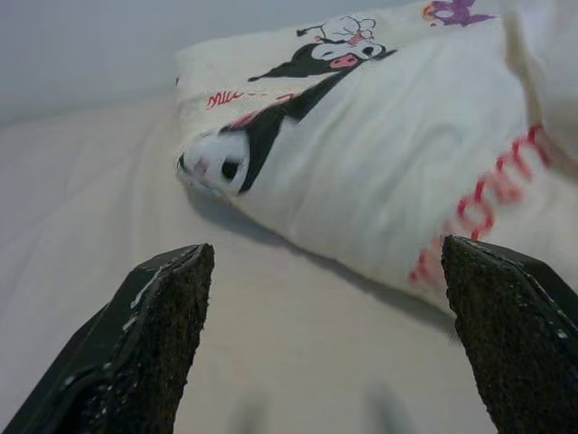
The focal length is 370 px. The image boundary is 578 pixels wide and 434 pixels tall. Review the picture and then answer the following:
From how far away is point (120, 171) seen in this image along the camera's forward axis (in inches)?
20.70

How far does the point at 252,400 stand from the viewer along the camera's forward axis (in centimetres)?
24.2

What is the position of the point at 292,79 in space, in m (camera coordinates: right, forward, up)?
(0.001, 0.552, 0.207)

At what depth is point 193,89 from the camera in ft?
1.891

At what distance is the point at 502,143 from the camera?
0.804 feet

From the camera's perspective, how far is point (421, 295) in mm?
268

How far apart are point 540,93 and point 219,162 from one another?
26.9 cm

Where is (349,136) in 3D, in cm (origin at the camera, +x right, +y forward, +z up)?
(4.6, 30.0, 6.6)

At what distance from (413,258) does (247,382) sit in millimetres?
143

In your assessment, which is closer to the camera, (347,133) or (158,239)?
(347,133)

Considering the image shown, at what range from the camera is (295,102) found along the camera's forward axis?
12.83 inches

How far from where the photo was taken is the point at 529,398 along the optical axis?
0.224 ft

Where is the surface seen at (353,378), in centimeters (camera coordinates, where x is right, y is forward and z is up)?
(4.0, 23.9, -10.3)

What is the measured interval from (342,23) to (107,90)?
0.514 meters

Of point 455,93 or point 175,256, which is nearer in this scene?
point 175,256

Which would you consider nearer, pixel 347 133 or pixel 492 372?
pixel 492 372

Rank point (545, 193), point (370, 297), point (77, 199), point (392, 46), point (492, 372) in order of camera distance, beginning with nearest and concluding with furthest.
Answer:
point (492, 372) < point (545, 193) < point (370, 297) < point (77, 199) < point (392, 46)

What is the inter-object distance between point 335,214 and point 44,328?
275mm

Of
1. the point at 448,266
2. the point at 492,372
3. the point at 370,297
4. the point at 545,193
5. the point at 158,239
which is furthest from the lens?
the point at 158,239

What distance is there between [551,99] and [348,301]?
0.678 ft

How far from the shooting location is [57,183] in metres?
0.539

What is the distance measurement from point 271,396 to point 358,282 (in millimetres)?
107

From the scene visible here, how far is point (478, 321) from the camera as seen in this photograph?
0.087 m
